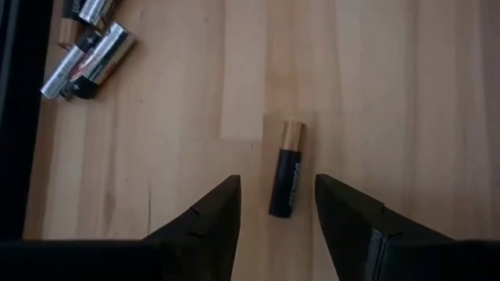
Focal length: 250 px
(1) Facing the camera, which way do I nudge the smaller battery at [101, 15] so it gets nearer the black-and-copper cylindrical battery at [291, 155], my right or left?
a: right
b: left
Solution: b
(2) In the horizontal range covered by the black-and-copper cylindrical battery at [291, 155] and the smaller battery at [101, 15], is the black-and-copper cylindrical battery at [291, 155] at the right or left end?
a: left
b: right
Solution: b
